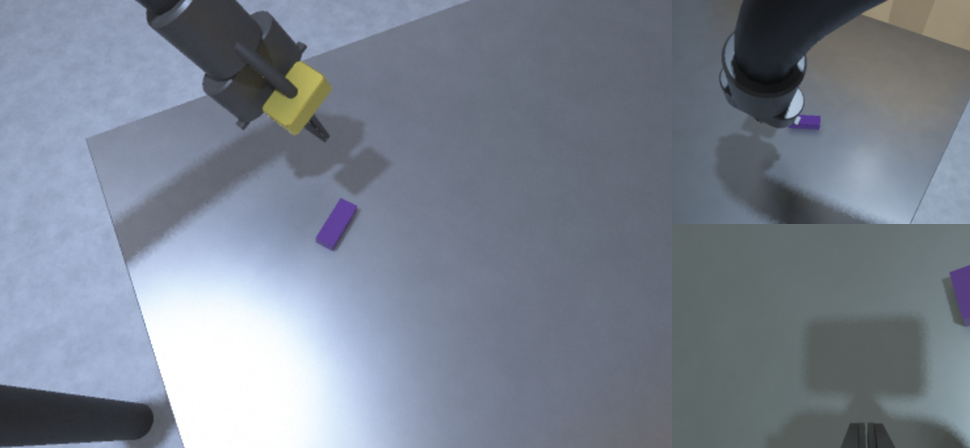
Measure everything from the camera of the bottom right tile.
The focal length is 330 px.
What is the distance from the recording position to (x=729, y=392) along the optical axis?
0.25 m

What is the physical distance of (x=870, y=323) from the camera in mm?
204

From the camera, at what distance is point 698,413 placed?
10.16 inches

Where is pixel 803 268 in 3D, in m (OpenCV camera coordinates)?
(-0.012, -0.046, 0.238)

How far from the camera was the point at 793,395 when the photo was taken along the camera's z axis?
0.22 m

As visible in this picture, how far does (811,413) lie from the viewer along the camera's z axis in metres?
0.21

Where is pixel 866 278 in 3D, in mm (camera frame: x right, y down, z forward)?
(29, -36, 212)

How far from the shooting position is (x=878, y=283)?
0.679ft

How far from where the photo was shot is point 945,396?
17.3 cm

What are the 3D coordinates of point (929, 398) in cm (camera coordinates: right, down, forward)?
(6.0, 3.4, 17.7)

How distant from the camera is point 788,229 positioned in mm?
251

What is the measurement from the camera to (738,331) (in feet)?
0.84
